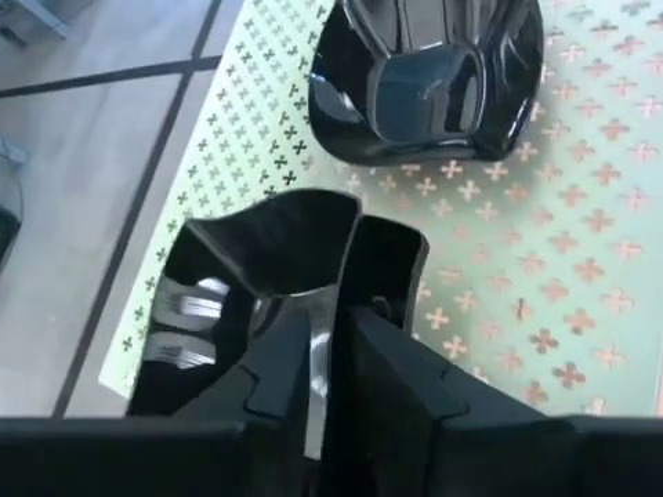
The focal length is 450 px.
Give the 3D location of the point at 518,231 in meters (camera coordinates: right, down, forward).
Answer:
(0.060, -0.006, 0.151)

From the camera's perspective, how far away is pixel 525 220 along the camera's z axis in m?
0.151

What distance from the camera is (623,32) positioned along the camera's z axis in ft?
0.521

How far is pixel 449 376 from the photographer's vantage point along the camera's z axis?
7.2 centimetres

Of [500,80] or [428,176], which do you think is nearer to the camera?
[500,80]

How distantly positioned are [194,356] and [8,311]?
98.60 inches

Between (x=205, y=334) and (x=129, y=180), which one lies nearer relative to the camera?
(x=205, y=334)

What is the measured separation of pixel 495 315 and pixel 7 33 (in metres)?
4.431

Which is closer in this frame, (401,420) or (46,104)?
(401,420)

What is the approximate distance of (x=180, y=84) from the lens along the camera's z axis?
6.756ft

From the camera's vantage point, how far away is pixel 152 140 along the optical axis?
200.8 cm

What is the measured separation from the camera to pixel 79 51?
2686mm

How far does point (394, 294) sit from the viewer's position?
0.378ft

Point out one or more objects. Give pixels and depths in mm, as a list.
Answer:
- glossy black wavy-edged mini plate [258,269]: 145 mm

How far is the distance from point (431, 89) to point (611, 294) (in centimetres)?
8.4

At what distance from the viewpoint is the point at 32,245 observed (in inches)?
86.07

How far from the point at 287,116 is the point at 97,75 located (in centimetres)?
277.8

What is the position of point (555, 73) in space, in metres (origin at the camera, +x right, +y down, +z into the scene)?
(0.078, -0.061, 0.164)
